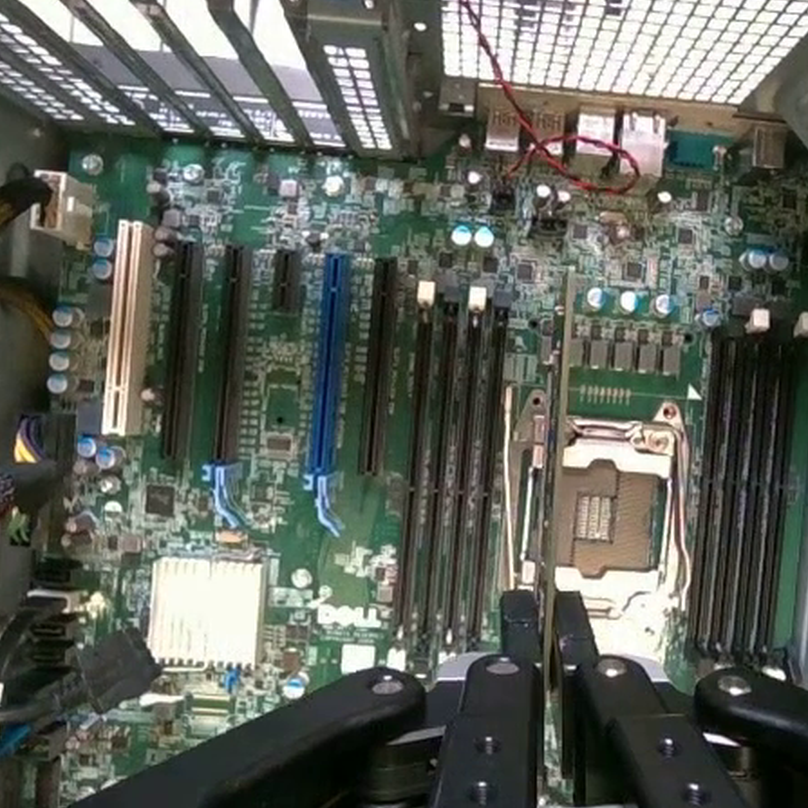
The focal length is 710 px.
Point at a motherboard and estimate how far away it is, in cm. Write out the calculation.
Location: (375, 394)
Endpoints: (72, 470), (804, 478)
Span in the image = √((804 − 72)² + (478 − 470)²) = 732 px
Actual span ≈ 30.2 cm
Distance from the camera = focal length × actual span ÷ span in the image = 710 × 30.2 ÷ 732 = 29.3 cm
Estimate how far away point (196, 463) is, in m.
0.297
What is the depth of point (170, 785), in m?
0.078
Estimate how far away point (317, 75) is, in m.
0.221
